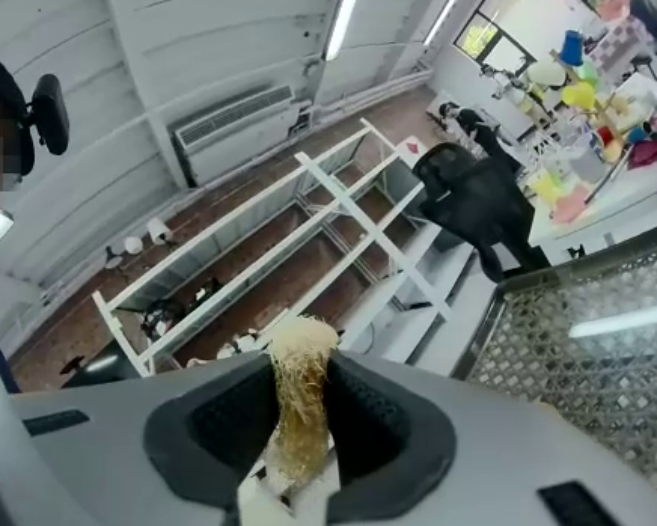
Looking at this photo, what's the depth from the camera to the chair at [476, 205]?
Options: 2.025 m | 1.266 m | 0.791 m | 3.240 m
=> 0.791 m
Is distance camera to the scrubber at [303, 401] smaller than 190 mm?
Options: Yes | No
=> Yes
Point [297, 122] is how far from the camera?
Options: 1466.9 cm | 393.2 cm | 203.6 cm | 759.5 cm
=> 203.6 cm
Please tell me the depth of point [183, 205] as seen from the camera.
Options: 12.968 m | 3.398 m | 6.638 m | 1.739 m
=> 1.739 m
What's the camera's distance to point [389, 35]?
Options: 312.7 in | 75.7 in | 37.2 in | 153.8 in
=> 75.7 in
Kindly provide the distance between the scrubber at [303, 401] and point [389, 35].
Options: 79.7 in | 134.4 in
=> 134.4 in
